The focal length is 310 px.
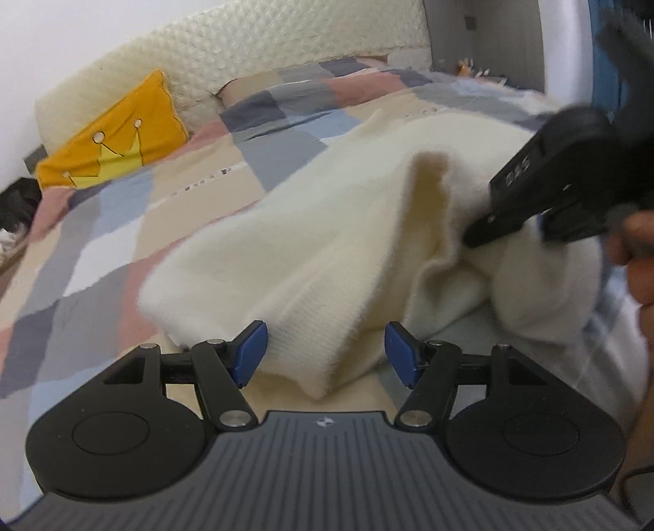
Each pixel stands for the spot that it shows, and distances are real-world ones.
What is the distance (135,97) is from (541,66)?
1754 millimetres

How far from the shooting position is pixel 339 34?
1.058 meters

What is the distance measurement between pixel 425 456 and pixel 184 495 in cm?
4.4

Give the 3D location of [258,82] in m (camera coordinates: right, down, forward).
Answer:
(-0.261, -0.624, 0.980)

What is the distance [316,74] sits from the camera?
0.992 metres

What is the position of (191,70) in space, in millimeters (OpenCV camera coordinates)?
(-530, -702, 942)

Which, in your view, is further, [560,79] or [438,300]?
[560,79]

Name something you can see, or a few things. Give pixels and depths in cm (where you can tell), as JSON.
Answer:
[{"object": "cream sweater", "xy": [310, 229]}, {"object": "yellow cushion", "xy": [118, 135], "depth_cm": 83.7}]

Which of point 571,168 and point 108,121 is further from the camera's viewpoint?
point 108,121

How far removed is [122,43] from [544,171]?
1.461 meters

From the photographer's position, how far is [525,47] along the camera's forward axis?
1048 mm

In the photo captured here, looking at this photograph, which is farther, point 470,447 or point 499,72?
point 499,72

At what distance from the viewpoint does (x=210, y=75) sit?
0.981 metres

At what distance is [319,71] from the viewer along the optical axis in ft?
3.301

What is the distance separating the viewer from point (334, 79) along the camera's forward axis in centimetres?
87.3

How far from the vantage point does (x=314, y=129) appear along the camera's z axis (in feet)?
2.459

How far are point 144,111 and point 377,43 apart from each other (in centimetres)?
99.5

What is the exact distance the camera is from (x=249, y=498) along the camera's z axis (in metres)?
0.038
